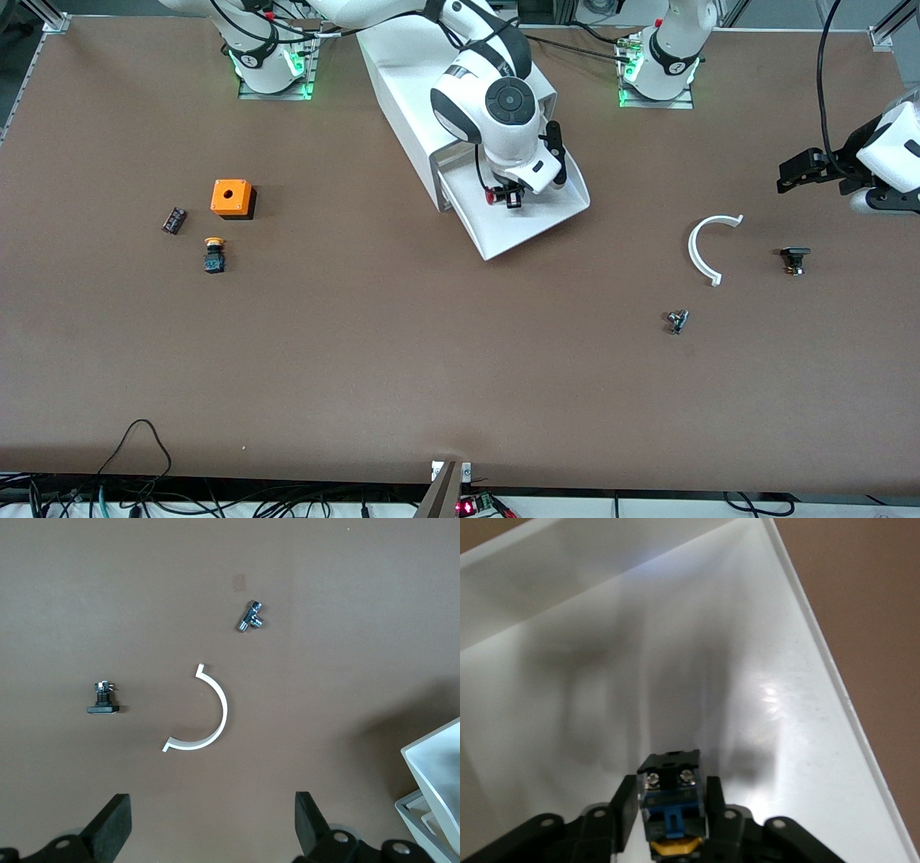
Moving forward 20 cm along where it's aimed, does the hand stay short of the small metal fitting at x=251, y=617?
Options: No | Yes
Yes

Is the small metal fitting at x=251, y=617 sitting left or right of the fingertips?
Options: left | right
right

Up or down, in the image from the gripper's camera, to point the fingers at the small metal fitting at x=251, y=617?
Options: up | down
up

